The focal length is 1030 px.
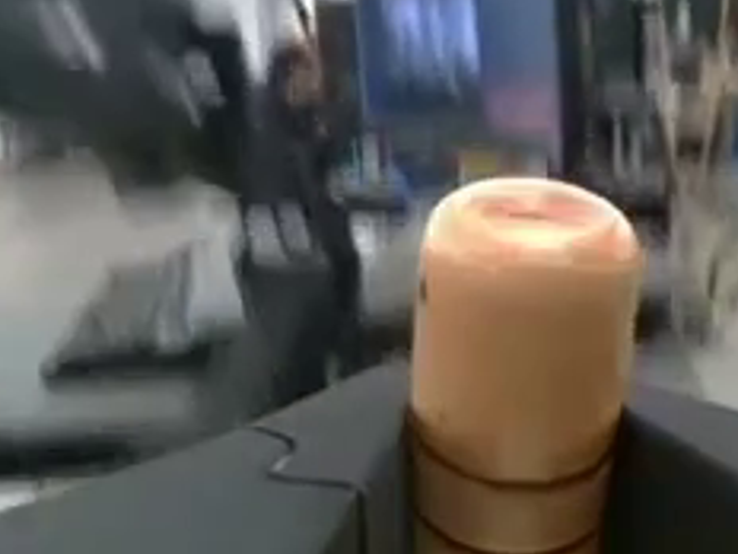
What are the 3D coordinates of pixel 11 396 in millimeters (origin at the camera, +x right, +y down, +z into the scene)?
(-331, 110, 966)

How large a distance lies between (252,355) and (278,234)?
13.3 cm

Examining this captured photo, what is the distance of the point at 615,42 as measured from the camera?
4868 millimetres

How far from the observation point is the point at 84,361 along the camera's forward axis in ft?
3.271

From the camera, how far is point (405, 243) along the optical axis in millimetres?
1176

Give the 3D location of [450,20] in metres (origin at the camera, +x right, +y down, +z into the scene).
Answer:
(0.077, -0.241, 0.960)

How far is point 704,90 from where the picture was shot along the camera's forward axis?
4.945 m

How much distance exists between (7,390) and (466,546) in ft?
3.137

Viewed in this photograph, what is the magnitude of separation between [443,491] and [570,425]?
1.2 centimetres

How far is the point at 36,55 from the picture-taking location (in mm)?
379

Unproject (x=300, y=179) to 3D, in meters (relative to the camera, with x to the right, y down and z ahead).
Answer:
(-0.045, -0.065, 0.683)

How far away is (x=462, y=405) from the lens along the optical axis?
8.6 cm

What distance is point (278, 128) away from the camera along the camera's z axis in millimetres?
564

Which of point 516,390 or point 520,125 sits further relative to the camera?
point 520,125

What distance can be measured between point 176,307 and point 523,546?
42.58 inches

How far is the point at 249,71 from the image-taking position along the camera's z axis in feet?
1.691

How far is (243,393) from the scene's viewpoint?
24.10 inches

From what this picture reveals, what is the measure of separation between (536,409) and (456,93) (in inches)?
35.59

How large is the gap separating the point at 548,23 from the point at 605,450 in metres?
0.688
